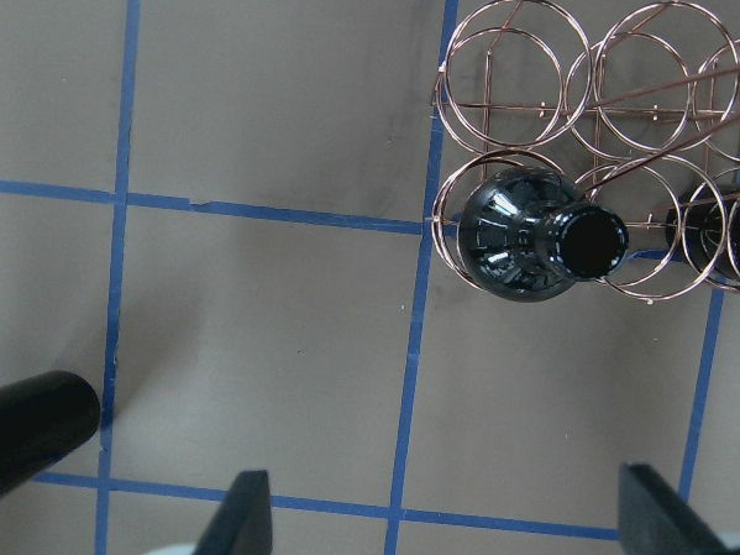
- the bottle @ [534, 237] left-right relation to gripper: Right
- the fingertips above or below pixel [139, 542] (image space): Above
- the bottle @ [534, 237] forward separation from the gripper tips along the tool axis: 8.9 cm
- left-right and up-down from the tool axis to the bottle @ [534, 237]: Right 4.6 cm, up 6.4 cm
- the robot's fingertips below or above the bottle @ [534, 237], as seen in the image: Below
